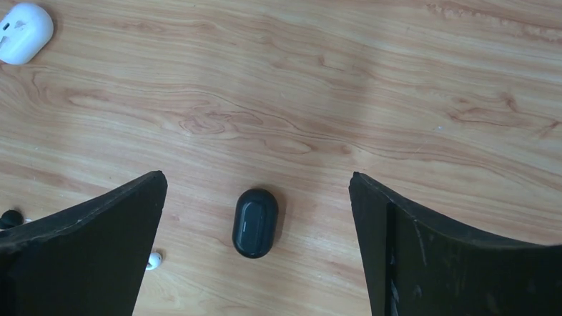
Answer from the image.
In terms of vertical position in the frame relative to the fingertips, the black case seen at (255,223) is further down.
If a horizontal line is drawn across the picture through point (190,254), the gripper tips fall above it.
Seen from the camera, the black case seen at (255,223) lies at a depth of 28 cm.
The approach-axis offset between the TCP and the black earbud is 7 cm.
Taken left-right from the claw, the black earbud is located 28 cm to the left.
